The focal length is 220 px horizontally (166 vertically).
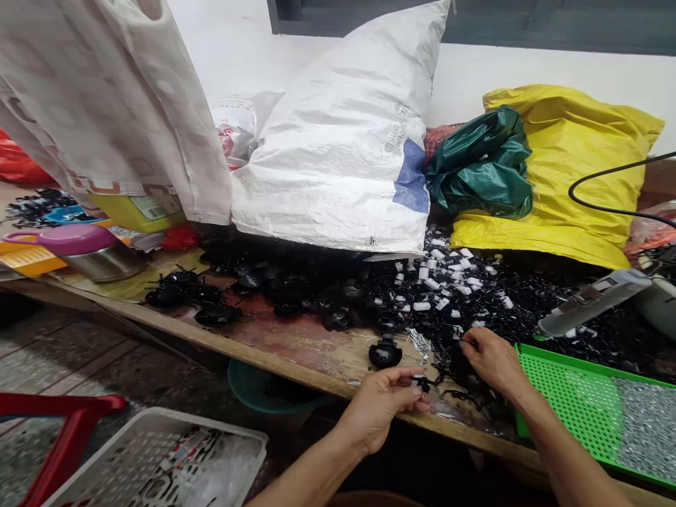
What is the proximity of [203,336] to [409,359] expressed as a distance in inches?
12.81

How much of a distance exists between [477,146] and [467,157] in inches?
1.28

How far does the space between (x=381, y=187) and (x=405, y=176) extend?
0.08 metres

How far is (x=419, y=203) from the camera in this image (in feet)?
1.45

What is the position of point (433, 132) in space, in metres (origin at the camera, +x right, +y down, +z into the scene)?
(0.242, -0.403, 0.517)

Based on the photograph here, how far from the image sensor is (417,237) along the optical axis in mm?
395

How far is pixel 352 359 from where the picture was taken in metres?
0.35

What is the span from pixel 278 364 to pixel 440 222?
0.58 m

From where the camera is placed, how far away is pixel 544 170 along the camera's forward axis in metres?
0.42

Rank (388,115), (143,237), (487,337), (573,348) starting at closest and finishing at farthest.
(487,337) < (573,348) < (388,115) < (143,237)

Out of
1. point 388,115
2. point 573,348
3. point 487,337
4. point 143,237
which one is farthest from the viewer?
point 143,237

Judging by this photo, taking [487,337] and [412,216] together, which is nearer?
[487,337]

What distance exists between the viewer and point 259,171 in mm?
449

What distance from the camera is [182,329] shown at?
41.7 cm

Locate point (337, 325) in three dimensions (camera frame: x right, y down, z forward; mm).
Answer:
(5, 164, 396)

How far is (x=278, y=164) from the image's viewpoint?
1.480 ft

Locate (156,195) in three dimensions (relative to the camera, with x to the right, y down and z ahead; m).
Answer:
(-0.295, -0.130, 0.451)

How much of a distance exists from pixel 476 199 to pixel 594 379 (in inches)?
18.54

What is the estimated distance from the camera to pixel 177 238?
575mm

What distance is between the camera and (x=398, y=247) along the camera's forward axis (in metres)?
0.35

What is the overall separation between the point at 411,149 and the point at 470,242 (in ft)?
1.00

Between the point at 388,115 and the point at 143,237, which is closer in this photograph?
the point at 388,115

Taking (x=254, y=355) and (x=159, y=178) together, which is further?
(x=159, y=178)
